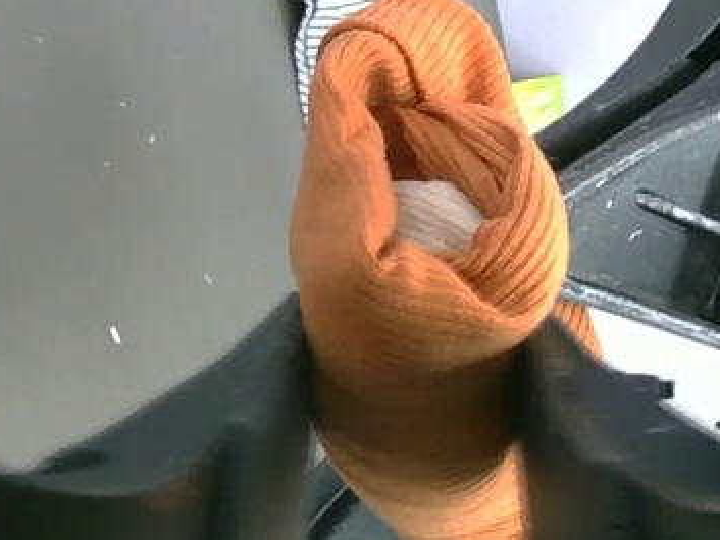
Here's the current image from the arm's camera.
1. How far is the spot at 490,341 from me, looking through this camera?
11.1 cm.
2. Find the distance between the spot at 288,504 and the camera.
11.9 cm.
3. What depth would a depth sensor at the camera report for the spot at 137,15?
36.1 cm.
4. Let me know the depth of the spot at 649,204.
15.9 cm.
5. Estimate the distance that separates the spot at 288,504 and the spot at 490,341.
3.8 cm.
